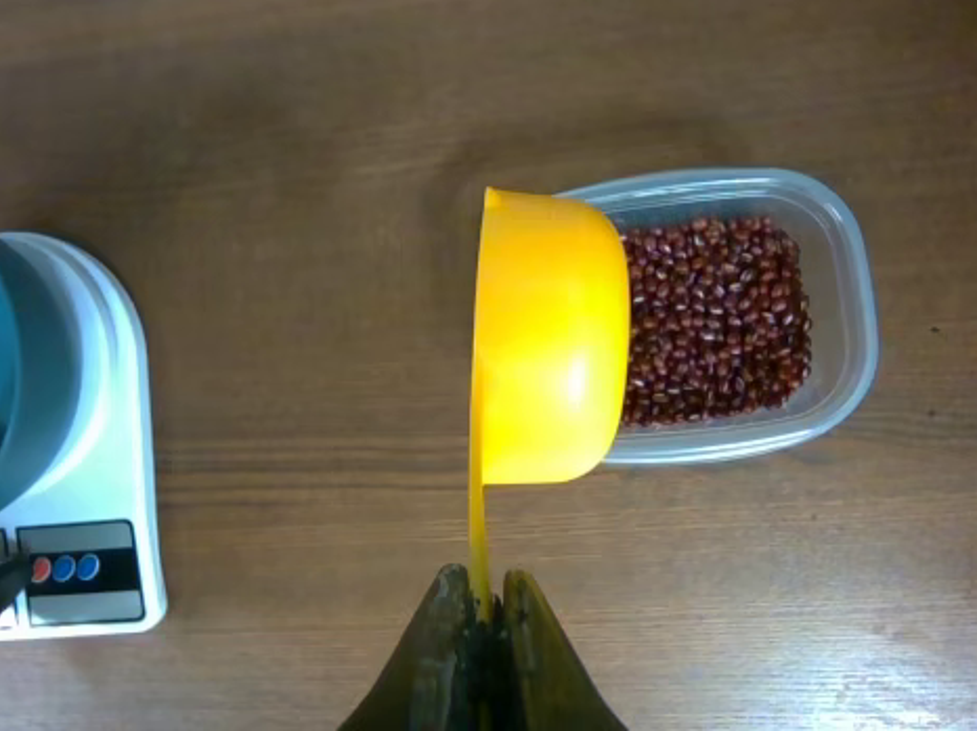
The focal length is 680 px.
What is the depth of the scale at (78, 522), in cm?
37.4
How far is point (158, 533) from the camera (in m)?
0.38
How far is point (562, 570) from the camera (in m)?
0.36
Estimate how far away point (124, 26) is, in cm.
41.0
